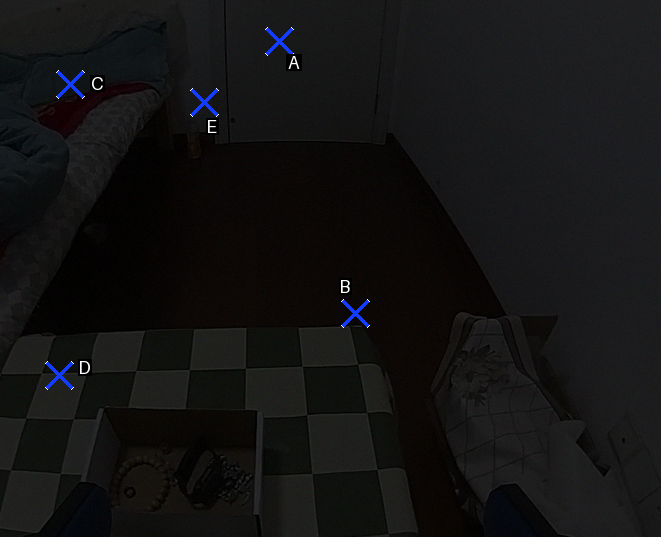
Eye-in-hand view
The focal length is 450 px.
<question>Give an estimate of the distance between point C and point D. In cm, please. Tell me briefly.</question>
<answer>Just about 175 cm.</answer>
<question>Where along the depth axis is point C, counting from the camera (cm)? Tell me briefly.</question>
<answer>About 172 cm.</answer>
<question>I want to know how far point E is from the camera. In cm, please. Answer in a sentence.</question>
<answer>I'd estimate 226 cm.</answer>
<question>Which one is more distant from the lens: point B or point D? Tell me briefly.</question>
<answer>Point B, I'd say.</answer>
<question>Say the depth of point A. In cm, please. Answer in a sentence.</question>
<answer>The camera is 212 cm from point A.</answer>
